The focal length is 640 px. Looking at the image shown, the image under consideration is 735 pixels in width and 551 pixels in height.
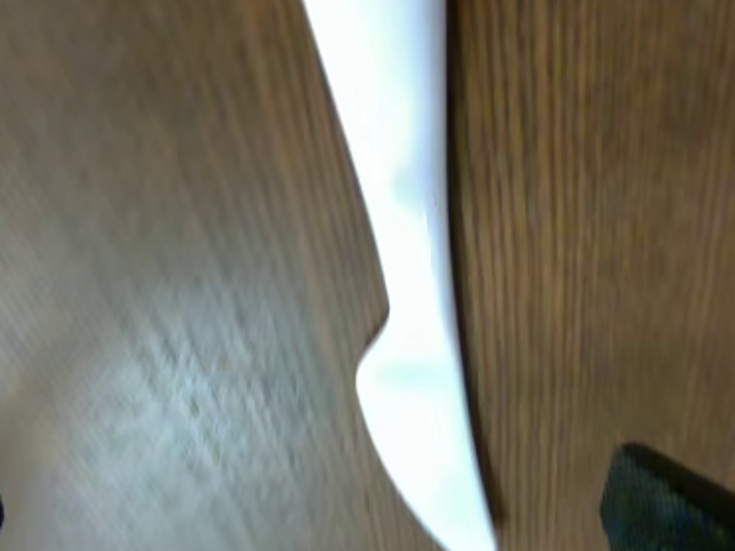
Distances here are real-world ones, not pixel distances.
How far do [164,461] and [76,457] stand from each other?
0.023 meters

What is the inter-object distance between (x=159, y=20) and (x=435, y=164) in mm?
50

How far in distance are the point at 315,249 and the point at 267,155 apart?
21mm

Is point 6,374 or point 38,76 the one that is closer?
point 38,76

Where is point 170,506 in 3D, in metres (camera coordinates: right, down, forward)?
(-0.052, 0.061, 0.168)

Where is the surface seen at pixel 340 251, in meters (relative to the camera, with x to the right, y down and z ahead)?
(-0.005, -0.005, 0.121)

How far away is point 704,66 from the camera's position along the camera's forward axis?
0.332 feet

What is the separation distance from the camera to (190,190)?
11.3 centimetres

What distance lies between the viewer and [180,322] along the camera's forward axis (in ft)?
0.430

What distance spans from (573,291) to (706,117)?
0.037 metres

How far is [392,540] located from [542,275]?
0.090 m

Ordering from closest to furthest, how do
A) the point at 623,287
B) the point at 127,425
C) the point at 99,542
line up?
1. the point at 623,287
2. the point at 127,425
3. the point at 99,542

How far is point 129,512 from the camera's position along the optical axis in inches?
6.69

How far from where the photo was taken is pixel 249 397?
0.143 m

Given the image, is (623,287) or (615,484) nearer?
(615,484)

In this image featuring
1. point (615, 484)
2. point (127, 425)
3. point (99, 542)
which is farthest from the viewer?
point (99, 542)

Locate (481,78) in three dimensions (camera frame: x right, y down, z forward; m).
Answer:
(0.018, -0.031, 0.102)

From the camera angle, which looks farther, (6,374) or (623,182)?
(6,374)

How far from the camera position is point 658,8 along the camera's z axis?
96 millimetres

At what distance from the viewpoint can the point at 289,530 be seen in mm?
172

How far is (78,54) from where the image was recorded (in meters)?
0.099

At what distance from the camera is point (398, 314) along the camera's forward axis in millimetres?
125
